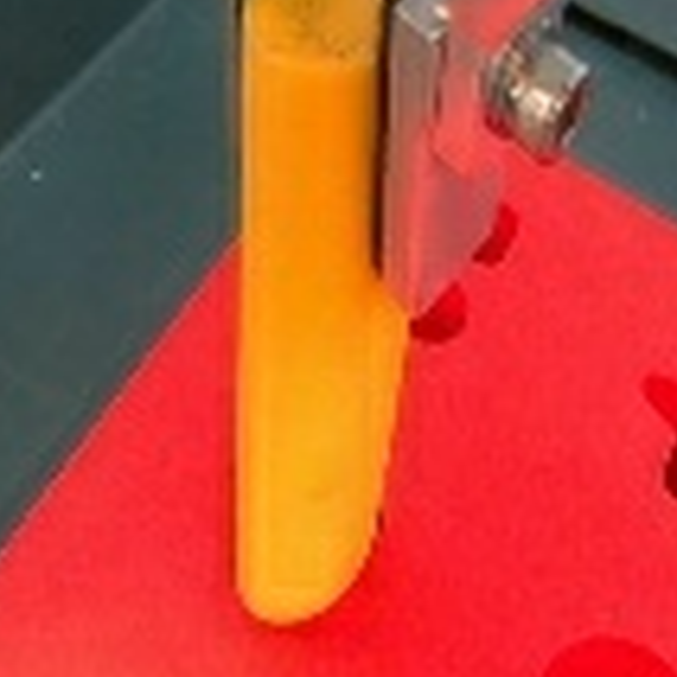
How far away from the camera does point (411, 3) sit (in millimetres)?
116

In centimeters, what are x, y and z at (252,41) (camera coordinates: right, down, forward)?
(-1.1, -2.7, 12.3)

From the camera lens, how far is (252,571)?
185 mm

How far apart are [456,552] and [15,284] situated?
0.157m

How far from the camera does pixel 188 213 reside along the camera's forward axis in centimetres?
31.4

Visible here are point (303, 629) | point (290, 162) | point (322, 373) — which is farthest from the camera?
point (303, 629)

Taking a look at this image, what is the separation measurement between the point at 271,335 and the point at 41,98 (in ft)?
0.689

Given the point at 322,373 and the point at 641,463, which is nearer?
the point at 322,373

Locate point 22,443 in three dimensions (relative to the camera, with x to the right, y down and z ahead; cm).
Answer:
(-8.6, 2.1, 26.6)

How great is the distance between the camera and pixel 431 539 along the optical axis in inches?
8.04

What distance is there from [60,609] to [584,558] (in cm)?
10.5

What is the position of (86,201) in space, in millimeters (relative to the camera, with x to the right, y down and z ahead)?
(-80, -32, 313)

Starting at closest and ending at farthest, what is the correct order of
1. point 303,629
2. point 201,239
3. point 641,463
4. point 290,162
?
1. point 290,162
2. point 303,629
3. point 641,463
4. point 201,239

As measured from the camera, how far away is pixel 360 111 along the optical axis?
12.3cm

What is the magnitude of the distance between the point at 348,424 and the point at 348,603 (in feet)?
0.144

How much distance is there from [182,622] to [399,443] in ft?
0.182

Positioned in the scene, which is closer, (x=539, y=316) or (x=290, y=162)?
(x=290, y=162)

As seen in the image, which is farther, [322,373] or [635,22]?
[635,22]

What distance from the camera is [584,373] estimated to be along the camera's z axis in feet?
0.753

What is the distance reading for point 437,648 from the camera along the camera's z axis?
192mm

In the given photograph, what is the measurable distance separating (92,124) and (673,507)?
0.209 metres

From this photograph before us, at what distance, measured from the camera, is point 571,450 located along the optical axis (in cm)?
21.9

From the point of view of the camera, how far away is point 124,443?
0.210 meters
